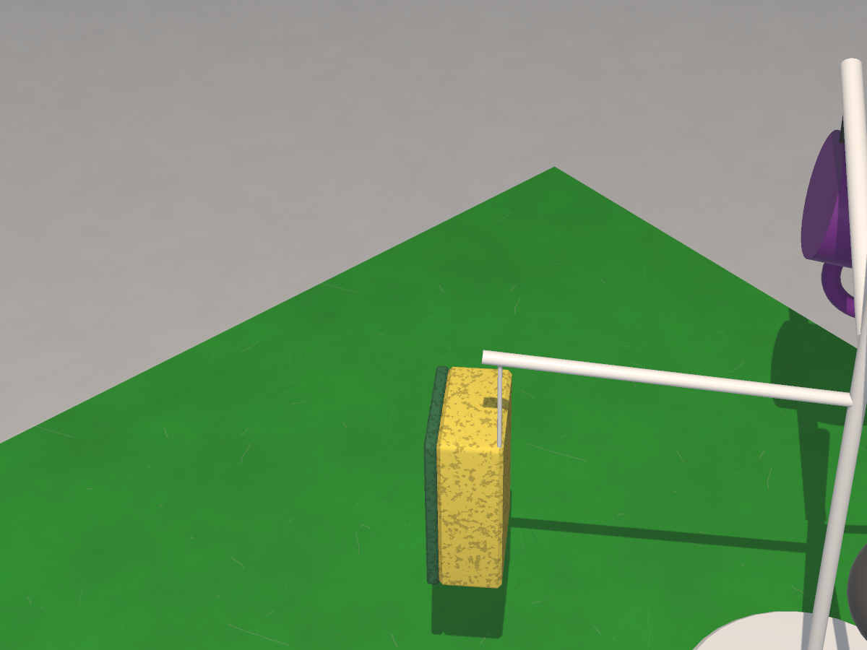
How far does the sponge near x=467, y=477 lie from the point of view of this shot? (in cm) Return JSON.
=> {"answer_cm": 85.2}
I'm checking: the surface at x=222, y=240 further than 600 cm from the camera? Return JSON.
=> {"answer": false}
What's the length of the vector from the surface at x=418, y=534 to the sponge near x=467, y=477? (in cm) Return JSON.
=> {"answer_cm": 21.3}
